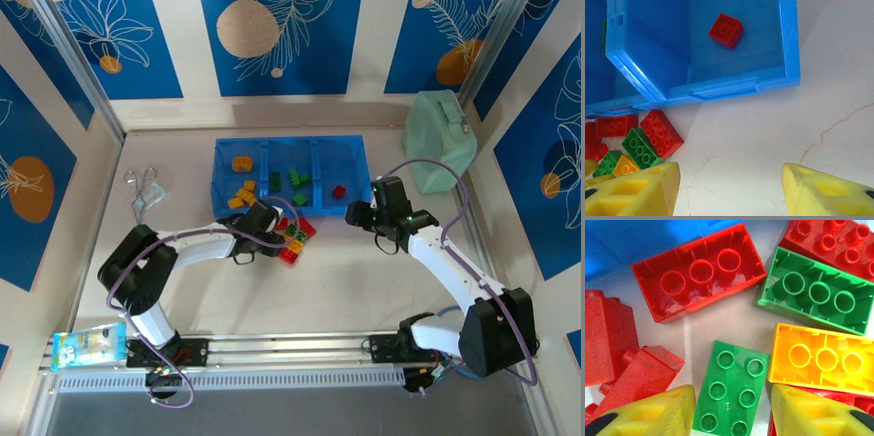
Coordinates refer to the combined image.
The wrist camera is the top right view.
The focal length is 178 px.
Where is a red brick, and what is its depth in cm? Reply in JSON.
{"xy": [726, 30], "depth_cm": 22.6}
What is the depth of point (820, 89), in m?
0.198
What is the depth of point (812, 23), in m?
0.211
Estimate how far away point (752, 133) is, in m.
0.217
